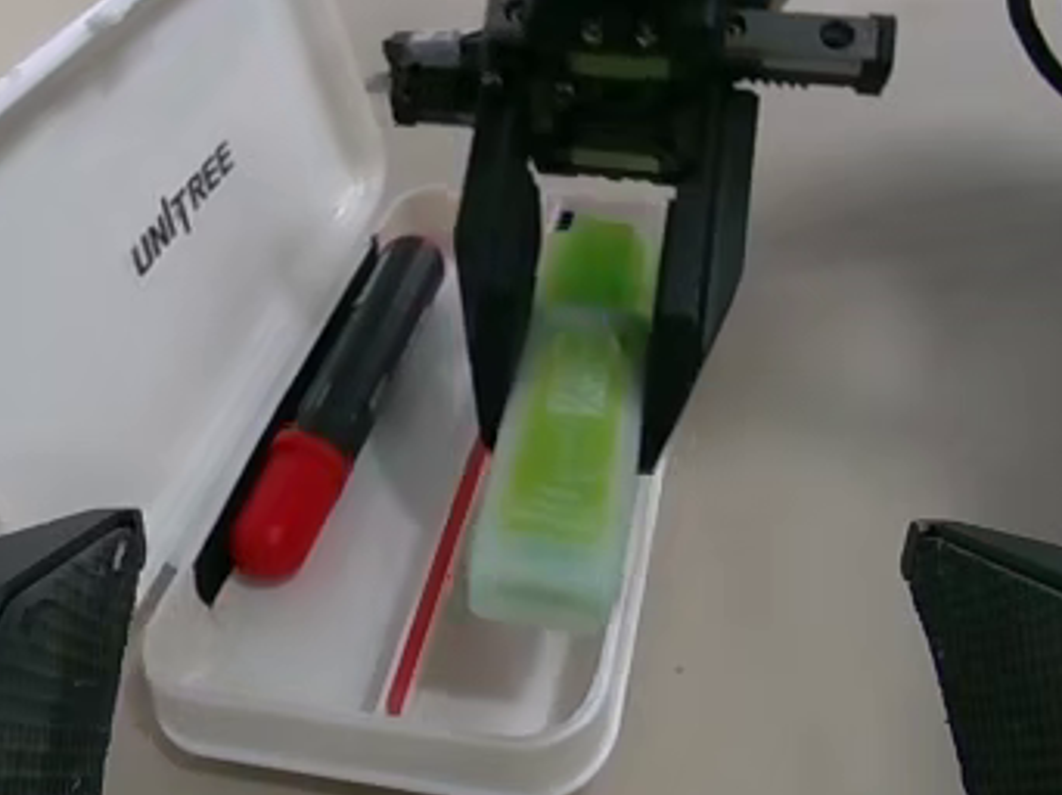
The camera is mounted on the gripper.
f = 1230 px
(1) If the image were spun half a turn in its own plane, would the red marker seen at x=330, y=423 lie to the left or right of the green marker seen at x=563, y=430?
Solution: Right
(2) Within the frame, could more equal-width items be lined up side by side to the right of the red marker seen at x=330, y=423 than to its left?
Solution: Yes
